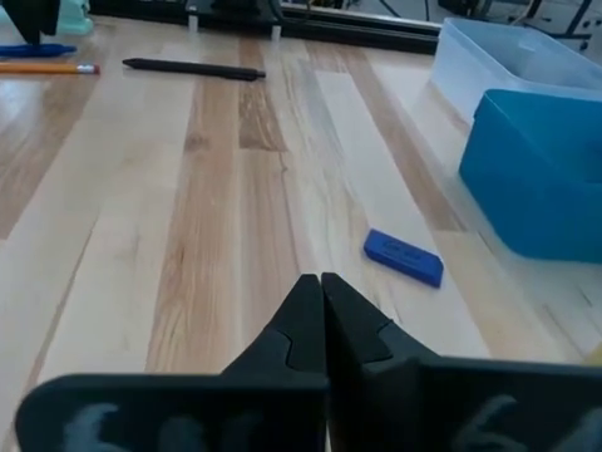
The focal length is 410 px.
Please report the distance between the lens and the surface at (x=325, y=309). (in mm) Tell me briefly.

The surface at (x=325, y=309) is at a depth of 85 mm.

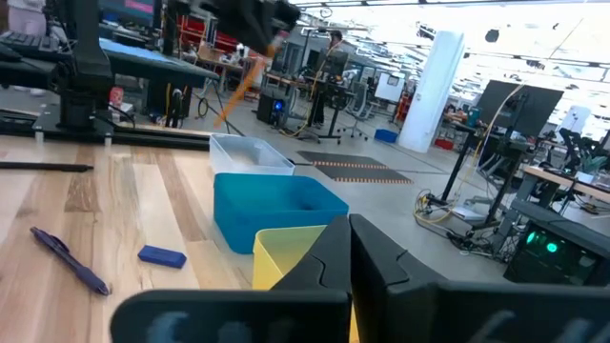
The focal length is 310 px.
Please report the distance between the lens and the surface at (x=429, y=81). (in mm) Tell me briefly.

The surface at (x=429, y=81) is at a depth of 4211 mm.

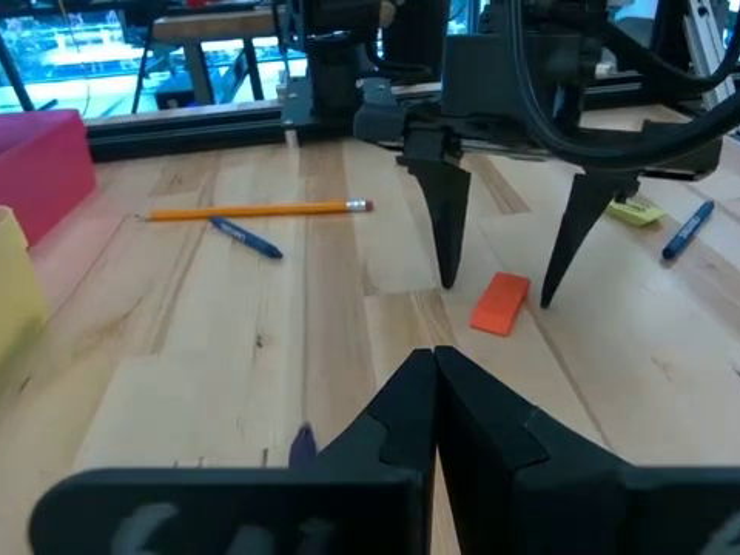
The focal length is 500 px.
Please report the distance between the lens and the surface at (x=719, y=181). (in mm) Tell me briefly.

The surface at (x=719, y=181) is at a depth of 386 mm.

